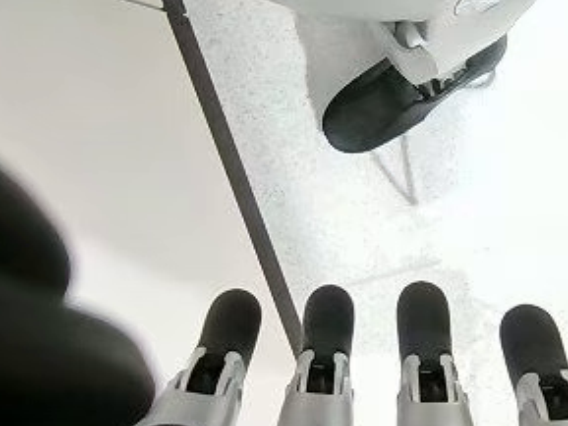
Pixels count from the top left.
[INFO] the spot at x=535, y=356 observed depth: 4.6 in
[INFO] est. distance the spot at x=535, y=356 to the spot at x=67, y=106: 13.6 in
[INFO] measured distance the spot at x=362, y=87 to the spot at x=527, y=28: 5.9 in
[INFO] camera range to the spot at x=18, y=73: 14.1 in
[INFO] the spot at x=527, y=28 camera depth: 20.9 in
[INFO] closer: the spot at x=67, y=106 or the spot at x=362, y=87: The spot at x=67, y=106
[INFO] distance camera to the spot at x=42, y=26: 15.6 in
